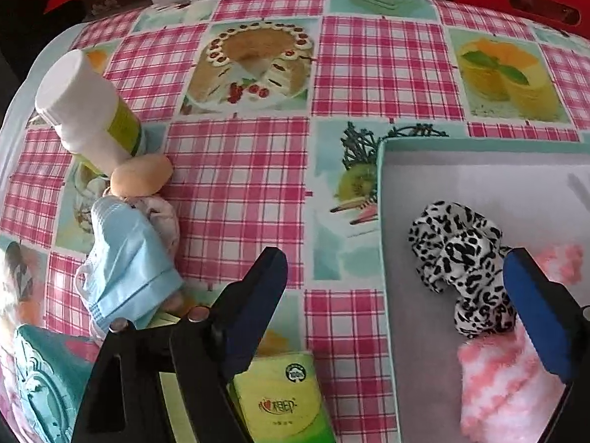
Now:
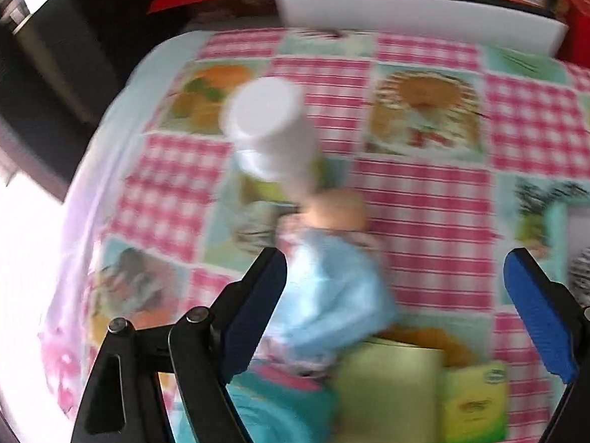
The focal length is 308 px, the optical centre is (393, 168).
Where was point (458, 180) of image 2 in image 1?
[270, 133]
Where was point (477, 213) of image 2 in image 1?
[287, 168]
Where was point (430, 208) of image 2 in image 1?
[235, 167]
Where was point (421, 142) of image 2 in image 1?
[237, 96]
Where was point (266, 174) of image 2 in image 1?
[70, 146]
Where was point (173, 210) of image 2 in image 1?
[39, 199]
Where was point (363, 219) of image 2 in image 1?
[160, 184]
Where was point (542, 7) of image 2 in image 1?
out of view
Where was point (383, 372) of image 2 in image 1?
hidden
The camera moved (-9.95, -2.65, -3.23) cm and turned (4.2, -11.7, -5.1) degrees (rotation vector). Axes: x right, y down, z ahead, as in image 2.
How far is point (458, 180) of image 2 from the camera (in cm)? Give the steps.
Same point in image 1: (270, 133)
Lens distortion: too large to triangulate
Depth by eye ≈ 26.0 cm
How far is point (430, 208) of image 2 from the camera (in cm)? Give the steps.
Same point in image 1: (235, 167)
Lens distortion: too large to triangulate
Depth by eye ≈ 24.7 cm
